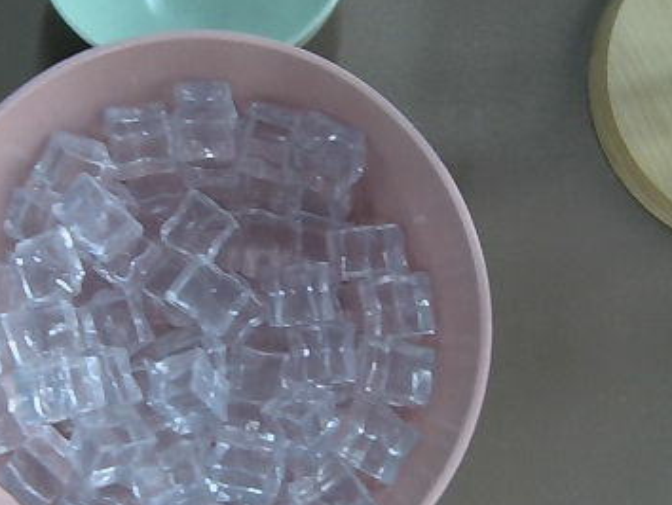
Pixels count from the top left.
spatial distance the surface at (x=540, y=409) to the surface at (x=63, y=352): 199 mm
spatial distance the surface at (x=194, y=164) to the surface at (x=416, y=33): 127 mm
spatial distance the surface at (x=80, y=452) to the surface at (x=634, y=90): 271 mm
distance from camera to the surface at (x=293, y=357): 331 mm
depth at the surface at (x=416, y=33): 403 mm
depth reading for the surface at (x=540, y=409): 376 mm
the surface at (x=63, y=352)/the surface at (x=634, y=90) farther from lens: The surface at (x=634, y=90)
